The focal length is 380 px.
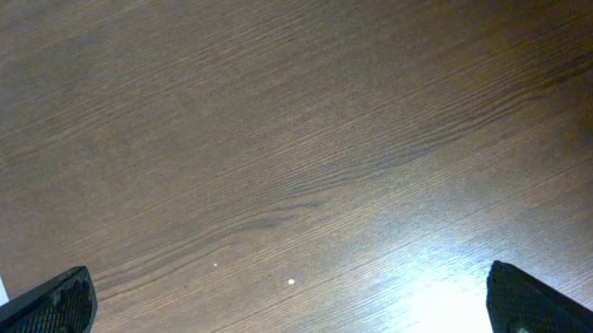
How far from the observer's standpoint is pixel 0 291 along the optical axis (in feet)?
1.224

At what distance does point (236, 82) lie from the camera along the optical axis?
401 millimetres

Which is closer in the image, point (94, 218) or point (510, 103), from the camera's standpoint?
point (94, 218)

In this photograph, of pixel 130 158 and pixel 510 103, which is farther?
pixel 510 103

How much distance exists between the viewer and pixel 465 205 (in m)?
0.413

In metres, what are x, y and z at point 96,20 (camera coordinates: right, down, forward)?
(-0.216, -0.158, 0.393)

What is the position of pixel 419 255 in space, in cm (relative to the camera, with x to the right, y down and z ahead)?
(12.7, 9.2, 40.7)

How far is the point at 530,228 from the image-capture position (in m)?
0.417

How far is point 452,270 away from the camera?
1.342 ft

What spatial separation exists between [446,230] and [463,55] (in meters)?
0.190

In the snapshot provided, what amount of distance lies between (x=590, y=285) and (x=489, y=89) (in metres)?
0.230

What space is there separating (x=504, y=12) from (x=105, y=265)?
20.01 inches

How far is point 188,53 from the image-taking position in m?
0.398

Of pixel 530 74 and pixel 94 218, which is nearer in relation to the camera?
pixel 94 218

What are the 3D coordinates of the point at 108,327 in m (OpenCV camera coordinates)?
(-0.191, 0.164, 0.383)

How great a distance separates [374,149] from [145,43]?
27.0cm

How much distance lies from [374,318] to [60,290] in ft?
1.221

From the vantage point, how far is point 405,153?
1.346ft

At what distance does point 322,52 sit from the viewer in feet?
1.339

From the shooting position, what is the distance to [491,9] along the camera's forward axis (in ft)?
1.389

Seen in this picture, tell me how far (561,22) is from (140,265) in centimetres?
52.7
